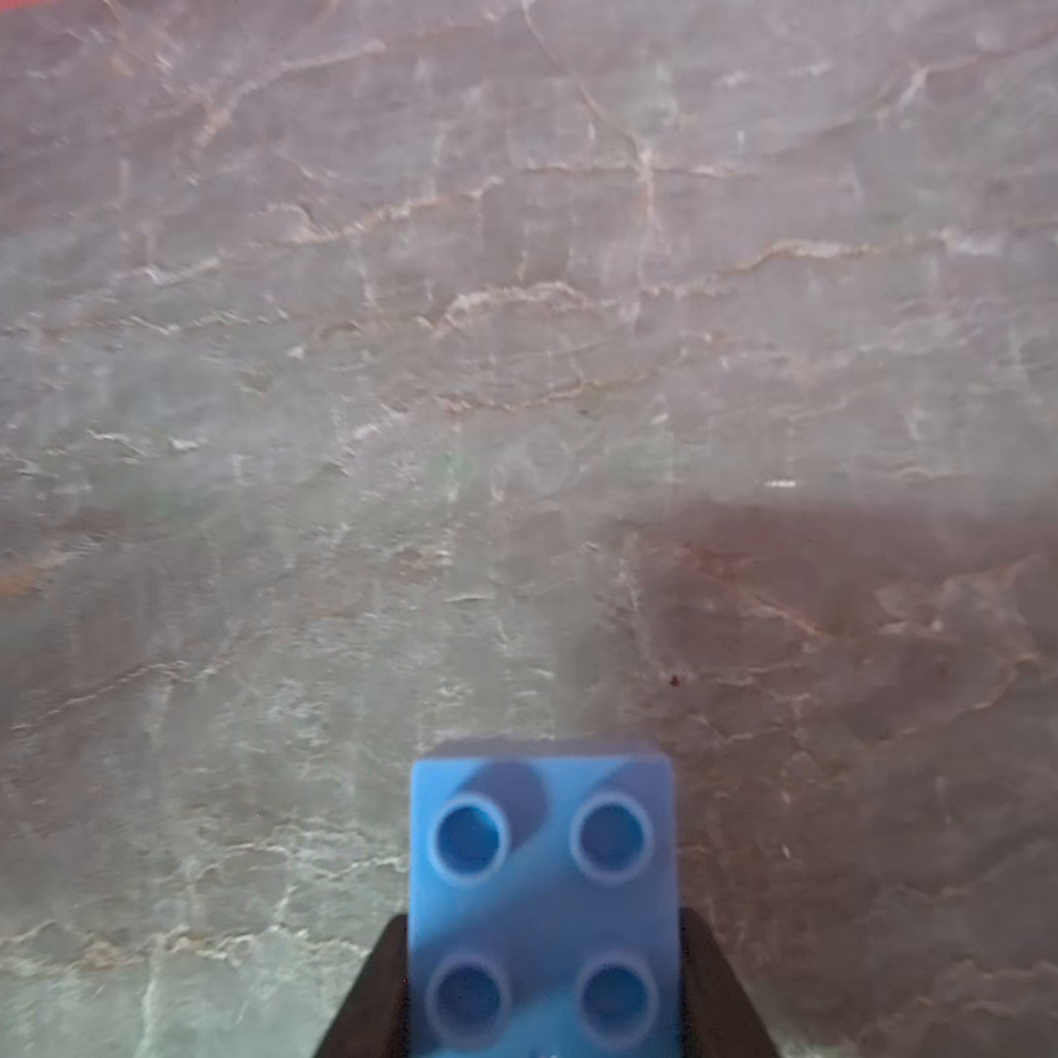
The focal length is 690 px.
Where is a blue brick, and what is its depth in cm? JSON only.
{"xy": [542, 827], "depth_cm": 7.9}
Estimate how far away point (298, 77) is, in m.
0.243
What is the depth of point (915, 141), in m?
0.168
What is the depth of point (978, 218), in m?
0.158
